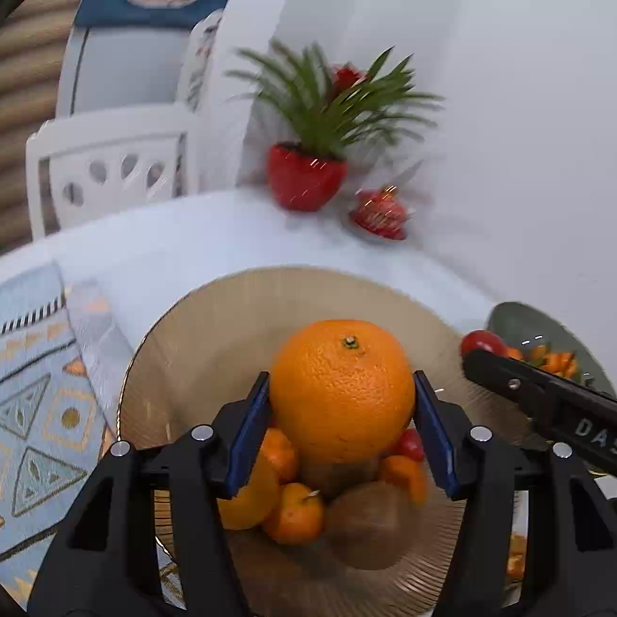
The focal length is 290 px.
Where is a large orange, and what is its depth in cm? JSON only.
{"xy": [342, 389], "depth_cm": 8.9}
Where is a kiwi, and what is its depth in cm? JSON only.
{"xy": [369, 522], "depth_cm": 11.7}
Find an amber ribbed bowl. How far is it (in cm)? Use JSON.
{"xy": [198, 341], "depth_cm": 19.0}
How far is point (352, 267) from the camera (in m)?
0.431
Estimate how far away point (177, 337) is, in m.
0.173
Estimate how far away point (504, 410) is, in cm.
19.7
